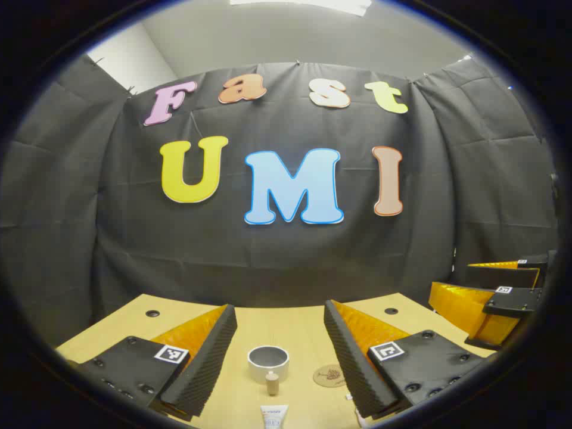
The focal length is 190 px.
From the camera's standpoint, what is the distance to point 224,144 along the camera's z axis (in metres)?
0.667

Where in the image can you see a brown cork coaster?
(328, 375)

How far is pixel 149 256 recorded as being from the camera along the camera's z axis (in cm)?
65.6

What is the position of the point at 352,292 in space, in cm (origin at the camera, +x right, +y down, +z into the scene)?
(27.9, 36.7, 69.8)

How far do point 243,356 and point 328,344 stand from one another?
0.795ft

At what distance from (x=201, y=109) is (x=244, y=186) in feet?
1.519

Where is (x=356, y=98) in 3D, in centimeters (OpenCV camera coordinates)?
(32.9, -60.9, 68.6)

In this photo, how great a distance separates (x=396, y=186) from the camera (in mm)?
688

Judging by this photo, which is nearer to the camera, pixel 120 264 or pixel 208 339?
pixel 208 339

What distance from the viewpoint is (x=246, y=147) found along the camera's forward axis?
67.4 centimetres

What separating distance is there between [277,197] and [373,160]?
1.420 feet

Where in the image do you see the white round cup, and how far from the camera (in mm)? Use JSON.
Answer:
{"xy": [268, 363], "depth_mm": 295}

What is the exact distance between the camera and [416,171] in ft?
2.131

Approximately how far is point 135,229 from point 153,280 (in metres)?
0.271

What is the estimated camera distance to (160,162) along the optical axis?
662 millimetres

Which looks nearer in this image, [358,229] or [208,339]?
[208,339]

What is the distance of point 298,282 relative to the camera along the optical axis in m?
0.687

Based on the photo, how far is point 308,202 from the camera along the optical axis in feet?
2.210

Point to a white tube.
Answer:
(274,414)

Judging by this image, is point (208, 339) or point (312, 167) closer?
point (208, 339)
